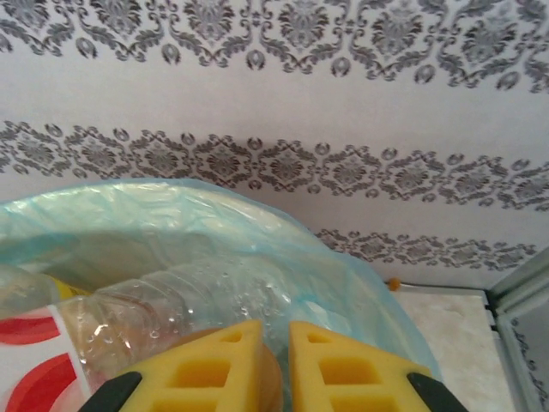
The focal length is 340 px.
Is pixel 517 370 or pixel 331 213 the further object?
pixel 517 370

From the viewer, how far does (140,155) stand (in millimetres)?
316

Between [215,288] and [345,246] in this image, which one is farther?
[345,246]

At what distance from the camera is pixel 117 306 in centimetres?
15.2

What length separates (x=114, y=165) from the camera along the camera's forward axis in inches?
12.89

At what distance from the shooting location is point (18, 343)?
0.12m

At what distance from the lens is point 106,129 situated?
0.29 meters

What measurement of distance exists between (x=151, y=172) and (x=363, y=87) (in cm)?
21.3

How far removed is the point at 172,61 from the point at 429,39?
174mm

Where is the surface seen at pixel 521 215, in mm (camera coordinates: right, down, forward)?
(264, 6, 356)

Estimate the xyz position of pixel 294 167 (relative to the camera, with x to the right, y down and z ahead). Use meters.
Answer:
(0.019, -0.039, 0.319)

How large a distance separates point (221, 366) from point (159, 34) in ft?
0.74

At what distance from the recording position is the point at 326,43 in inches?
8.78

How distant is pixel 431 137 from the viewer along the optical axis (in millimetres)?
281

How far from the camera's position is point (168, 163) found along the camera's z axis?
32.3cm

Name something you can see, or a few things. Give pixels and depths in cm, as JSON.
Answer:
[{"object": "red label", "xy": [41, 384], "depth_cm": 11.3}]

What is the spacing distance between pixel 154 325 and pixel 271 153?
191 mm

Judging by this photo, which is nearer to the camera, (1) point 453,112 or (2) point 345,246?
(1) point 453,112
